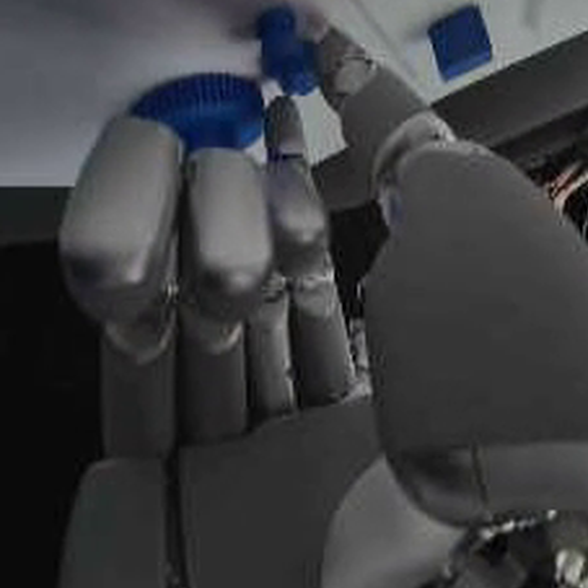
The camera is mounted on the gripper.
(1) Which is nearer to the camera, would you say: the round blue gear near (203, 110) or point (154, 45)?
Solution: Point (154, 45).
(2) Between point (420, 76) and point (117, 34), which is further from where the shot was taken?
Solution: Point (420, 76).
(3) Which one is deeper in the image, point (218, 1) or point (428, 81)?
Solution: Point (428, 81).
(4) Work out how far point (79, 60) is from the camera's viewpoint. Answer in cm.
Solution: 8.1 cm.
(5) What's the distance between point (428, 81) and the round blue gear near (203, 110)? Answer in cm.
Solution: 12.7 cm.
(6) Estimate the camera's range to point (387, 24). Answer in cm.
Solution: 10.0 cm.
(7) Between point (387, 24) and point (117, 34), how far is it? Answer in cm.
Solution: 8.6 cm.
